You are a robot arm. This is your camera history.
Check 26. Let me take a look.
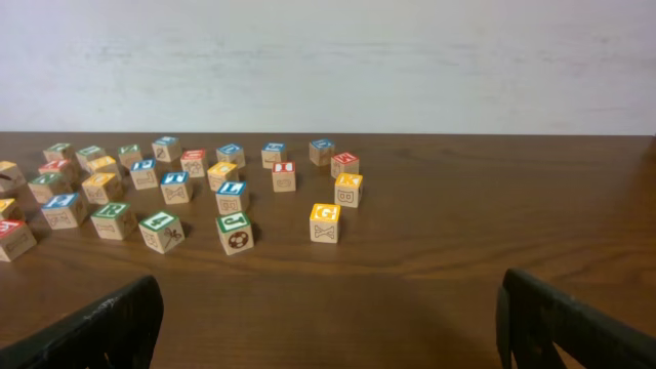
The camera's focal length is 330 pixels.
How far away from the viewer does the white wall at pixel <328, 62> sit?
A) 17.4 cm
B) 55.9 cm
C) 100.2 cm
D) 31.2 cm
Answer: B
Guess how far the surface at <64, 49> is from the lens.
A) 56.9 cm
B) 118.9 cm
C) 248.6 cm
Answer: A
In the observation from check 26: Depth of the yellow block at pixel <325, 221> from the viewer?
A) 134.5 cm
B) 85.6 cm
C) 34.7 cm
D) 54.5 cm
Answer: C
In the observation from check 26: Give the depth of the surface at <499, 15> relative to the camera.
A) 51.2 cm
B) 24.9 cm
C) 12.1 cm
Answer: A
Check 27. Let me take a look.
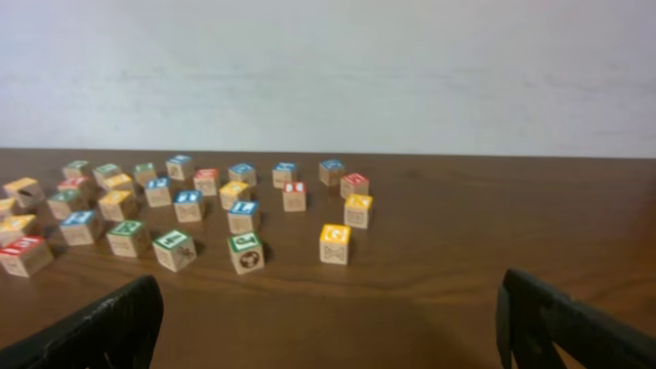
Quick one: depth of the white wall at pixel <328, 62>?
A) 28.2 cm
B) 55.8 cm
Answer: B
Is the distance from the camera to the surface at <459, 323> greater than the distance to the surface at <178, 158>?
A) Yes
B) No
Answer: B
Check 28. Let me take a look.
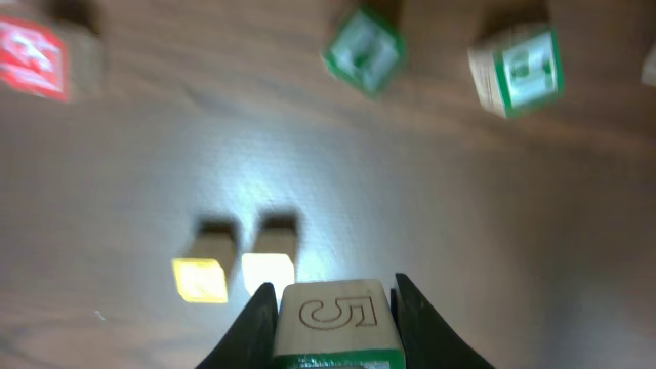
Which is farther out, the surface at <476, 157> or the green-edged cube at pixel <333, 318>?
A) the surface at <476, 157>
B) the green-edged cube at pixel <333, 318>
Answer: A
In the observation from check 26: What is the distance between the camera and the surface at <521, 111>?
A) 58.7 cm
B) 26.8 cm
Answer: A
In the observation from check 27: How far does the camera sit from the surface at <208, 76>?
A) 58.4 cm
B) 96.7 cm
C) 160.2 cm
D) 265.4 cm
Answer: A
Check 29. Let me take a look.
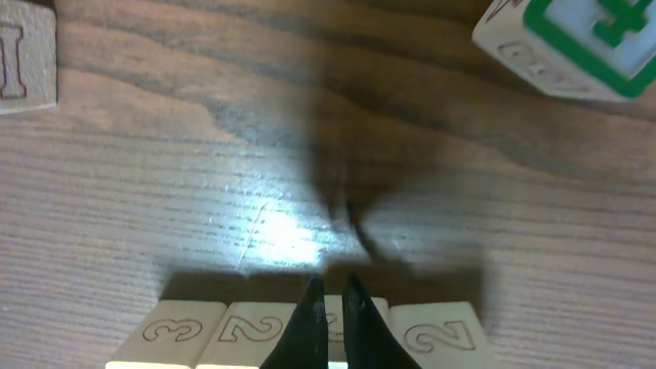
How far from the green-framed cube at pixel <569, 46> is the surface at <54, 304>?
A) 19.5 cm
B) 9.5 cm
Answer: A
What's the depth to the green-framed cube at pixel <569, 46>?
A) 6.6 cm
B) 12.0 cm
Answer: A
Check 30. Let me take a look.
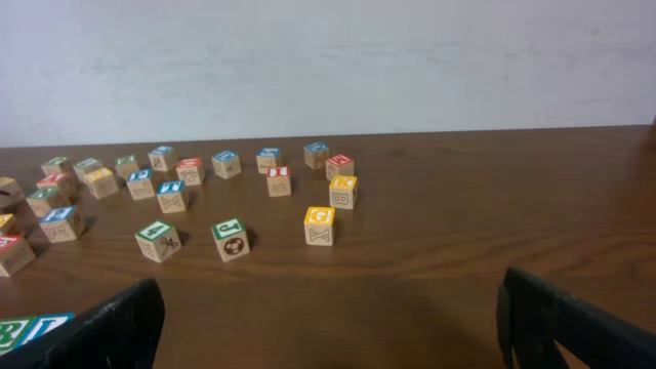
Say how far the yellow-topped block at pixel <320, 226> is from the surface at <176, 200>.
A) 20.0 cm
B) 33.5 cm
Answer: A
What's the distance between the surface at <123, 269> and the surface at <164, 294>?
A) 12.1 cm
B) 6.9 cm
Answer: B
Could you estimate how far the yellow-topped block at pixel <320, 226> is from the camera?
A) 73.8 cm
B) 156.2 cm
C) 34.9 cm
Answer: C
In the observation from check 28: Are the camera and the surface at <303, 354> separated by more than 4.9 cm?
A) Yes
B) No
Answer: A
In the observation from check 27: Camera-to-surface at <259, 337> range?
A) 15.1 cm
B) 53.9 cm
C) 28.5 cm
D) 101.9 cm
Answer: C
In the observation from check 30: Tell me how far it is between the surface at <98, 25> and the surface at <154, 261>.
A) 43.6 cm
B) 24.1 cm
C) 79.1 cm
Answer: A
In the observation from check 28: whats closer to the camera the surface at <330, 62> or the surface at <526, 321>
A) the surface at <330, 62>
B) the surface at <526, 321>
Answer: A
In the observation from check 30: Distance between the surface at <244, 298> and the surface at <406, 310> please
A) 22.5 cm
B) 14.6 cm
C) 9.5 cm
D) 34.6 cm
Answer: B
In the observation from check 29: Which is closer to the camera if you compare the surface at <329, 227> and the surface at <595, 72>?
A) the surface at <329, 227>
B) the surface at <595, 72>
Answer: B
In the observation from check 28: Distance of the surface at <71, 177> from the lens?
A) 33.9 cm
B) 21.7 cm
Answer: B
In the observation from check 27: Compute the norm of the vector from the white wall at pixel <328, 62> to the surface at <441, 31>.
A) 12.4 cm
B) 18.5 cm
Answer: B
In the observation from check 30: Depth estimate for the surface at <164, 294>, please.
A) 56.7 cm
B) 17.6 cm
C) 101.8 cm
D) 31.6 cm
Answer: D
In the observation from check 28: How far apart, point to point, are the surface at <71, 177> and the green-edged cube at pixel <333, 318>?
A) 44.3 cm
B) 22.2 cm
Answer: B
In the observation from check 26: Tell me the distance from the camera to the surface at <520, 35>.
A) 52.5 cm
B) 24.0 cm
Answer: A
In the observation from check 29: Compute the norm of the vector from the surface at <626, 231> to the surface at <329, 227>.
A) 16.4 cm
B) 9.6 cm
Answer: B
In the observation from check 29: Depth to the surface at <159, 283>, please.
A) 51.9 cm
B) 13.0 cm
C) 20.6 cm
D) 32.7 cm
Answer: B
